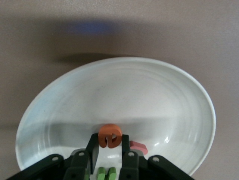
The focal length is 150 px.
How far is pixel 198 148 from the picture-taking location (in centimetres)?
17.1

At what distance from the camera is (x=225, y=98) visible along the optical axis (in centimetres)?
17.0

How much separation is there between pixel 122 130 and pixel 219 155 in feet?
0.530

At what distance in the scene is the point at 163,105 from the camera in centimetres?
15.7

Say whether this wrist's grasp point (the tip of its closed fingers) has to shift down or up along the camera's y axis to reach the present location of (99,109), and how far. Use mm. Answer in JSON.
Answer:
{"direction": "up", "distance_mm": 41}

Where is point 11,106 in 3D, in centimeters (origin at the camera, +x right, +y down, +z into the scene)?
(-10.3, 1.5, 13.6)

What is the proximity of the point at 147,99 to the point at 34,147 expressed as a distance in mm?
122

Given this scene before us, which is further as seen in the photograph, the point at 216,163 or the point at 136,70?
the point at 216,163

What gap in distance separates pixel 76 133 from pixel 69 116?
0.024 metres

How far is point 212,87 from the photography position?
161 mm

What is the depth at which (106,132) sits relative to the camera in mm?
150

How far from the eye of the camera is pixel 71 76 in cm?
11.0

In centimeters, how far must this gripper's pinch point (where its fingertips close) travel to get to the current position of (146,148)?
4.5

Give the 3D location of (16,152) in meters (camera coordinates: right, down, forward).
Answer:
(-0.091, 0.054, 0.126)

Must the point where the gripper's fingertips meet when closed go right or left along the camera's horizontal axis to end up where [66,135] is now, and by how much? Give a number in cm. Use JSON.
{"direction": "left", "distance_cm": 4.7}

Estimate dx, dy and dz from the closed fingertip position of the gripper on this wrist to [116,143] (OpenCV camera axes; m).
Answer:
(0.006, -0.004, -0.011)

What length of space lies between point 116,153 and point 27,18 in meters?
0.162

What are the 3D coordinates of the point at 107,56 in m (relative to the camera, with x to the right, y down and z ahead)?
(-0.012, -0.030, 0.130)

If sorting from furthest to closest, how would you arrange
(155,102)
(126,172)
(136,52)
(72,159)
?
(155,102)
(136,52)
(72,159)
(126,172)

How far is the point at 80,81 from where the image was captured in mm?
124

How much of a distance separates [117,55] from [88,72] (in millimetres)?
33

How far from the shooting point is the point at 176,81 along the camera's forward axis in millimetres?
138

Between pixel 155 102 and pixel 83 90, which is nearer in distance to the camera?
pixel 83 90

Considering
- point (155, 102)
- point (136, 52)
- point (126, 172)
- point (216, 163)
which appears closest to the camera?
point (126, 172)

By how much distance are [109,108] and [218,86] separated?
0.125m

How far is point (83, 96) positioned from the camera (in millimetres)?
138

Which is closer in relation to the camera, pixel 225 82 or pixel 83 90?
pixel 83 90
